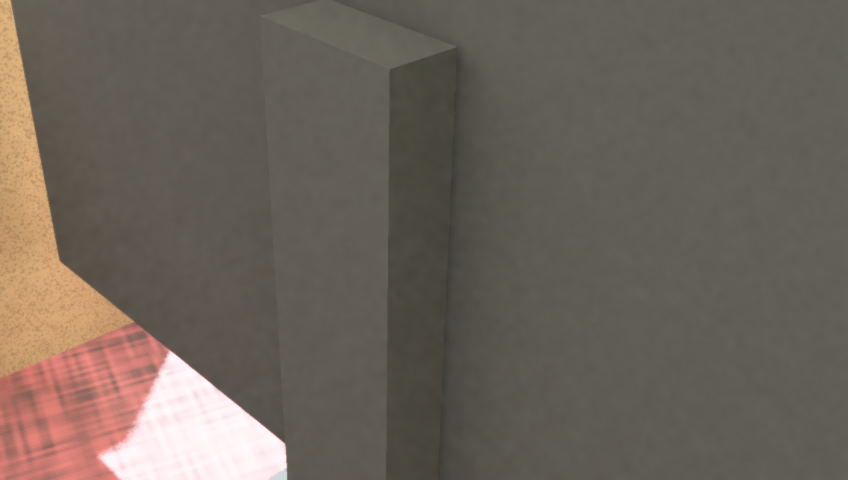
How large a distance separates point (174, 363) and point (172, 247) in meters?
0.172

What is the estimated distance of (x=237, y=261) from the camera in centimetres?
41.0

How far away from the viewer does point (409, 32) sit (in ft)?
0.931

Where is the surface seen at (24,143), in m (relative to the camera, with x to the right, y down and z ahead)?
(-0.212, -0.051, 0.539)

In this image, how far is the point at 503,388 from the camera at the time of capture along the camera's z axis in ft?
1.033

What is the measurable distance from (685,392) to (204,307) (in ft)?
0.813

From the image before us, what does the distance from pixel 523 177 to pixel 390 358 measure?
2.86 inches

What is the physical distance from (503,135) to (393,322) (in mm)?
67

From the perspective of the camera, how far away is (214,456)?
1.757 feet

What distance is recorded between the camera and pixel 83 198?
1.647ft

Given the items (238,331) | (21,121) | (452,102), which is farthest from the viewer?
(21,121)

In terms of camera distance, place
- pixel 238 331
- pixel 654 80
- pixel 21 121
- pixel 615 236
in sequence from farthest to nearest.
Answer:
pixel 21 121 > pixel 238 331 > pixel 615 236 > pixel 654 80

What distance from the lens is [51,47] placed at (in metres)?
0.467

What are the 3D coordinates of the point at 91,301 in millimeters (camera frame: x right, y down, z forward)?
(-200, 37, 608)

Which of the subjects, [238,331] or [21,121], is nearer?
[238,331]

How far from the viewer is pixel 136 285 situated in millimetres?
492

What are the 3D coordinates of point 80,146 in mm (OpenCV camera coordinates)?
(-163, -45, 482)

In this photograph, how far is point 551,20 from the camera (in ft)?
0.821

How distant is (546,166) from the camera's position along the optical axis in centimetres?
26.9

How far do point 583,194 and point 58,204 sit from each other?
0.353m

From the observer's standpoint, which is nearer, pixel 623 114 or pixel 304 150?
pixel 623 114

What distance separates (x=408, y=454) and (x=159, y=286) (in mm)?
187
